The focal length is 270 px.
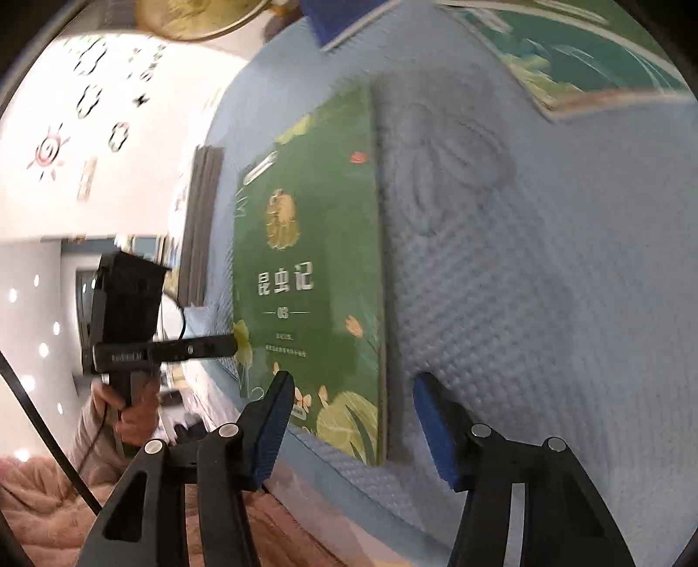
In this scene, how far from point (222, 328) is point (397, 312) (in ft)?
0.77

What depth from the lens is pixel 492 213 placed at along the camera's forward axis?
0.09 meters

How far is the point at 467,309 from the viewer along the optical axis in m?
0.10

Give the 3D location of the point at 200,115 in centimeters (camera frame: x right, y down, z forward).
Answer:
(-44.3, -56.4, 54.8)

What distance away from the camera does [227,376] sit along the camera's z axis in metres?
0.28

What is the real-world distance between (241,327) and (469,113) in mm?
223

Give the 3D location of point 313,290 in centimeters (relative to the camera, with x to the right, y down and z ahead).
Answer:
(-2.1, -1.0, 15.6)

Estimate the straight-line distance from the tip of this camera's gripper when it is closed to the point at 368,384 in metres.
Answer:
0.008

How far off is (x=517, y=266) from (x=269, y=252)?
0.531 ft

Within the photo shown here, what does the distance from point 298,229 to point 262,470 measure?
140 millimetres

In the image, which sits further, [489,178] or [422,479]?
[422,479]

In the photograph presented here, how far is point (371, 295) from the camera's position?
12.9 cm

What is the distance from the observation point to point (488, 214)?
9.5 cm

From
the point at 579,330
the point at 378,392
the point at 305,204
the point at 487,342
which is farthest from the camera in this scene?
the point at 305,204

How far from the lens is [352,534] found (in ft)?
0.48

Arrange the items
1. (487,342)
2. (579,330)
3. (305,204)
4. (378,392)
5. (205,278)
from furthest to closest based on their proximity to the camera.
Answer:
(205,278) → (305,204) → (378,392) → (487,342) → (579,330)

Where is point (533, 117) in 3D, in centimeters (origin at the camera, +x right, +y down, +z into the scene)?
(7.7, -8.1, 7.2)

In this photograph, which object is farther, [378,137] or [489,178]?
[378,137]

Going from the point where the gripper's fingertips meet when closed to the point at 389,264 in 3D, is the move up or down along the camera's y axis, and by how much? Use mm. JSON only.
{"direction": "up", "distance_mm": 58}

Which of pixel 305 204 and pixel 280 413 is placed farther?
pixel 305 204

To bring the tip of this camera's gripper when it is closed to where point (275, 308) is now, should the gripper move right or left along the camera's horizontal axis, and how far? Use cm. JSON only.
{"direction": "left", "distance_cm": 5.3}

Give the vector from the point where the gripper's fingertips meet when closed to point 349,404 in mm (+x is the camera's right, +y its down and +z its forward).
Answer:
(-2, 16, 9)

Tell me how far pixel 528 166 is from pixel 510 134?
17 millimetres

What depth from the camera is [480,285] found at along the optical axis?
100 millimetres

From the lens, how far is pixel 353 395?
0.447 ft

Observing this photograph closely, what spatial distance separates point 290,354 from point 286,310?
2.9cm

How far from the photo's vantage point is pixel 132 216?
3.484 ft
